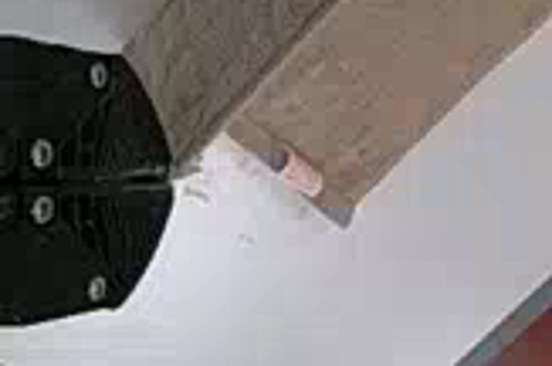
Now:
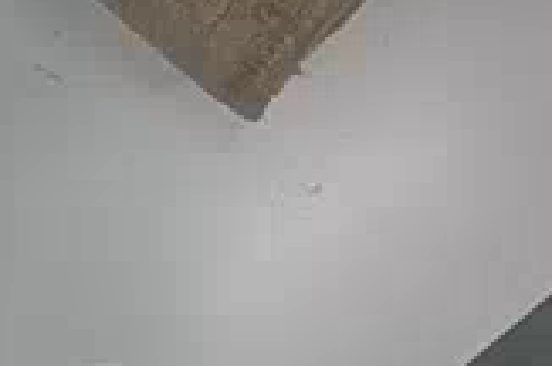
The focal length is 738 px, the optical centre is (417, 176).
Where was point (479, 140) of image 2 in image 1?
[457, 258]
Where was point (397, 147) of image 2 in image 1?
[415, 266]
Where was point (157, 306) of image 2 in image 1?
out of view
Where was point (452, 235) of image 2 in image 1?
[434, 313]
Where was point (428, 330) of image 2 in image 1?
out of view
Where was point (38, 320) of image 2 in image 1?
out of view
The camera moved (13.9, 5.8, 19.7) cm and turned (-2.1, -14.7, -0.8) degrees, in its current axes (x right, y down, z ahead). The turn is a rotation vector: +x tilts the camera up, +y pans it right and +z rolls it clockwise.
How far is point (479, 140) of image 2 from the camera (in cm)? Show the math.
Match in image 1: (457, 258)
Lens distortion: small
Corrected for the turn = (457, 258) rotated by (2.1, 14.7, 0.8) degrees = (652, 236)
Parallax in x = 652 - 479 = 173 px
Pixels from centre = 652 - 417 = 235 px
Depth = (focal length * move right - pixels from centre * move ahead) / parallax = (738 * 13.9 - 235 * 19.7) / 173 = (10258.2 - 4629.5) / 173 = 5628.7 / 173 = 32.5 cm
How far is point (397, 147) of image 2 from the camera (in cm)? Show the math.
Match in image 1: (415, 266)
Lens distortion: small
Corrected for the turn = (415, 266) rotated by (2.1, 14.7, 0.8) degrees = (607, 242)
Parallax in x = 607 - 397 = 210 px
Pixels from centre = 607 - 417 = 190 px
Depth = (focal length * move right - pixels from centre * move ahead) / parallax = (738 * 13.9 - 190 * 19.7) / 210 = (10258.2 - 3743) / 210 = 6515.2 / 210 = 31.0 cm
